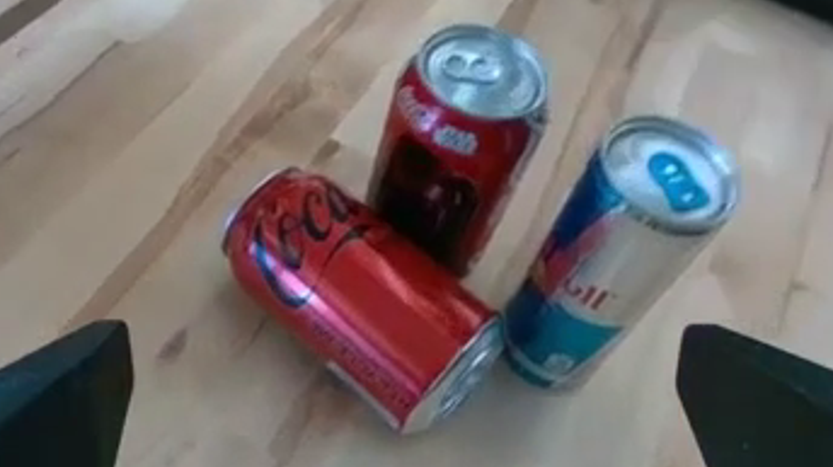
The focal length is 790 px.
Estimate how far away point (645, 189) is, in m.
0.28
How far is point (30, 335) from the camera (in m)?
0.35
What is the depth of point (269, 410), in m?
0.35
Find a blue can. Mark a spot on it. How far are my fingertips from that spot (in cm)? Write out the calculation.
Where the fingertips would meet: pixel (408, 358), depth ≈ 11.0 cm
Blue can: pixel (611, 252), depth ≈ 29.0 cm
Forward = object depth - fingertip depth = 29.0 - 11.0 = 18.0 cm
Right of the fingertips ≈ 9.2 cm
Down from the fingertips ≈ -0.7 cm
Distance = sqrt(forward^2 + right^2 + down^2) = sqrt(18.0^2 + 9.2^2 + (-0.7)^2) = 20.2 cm
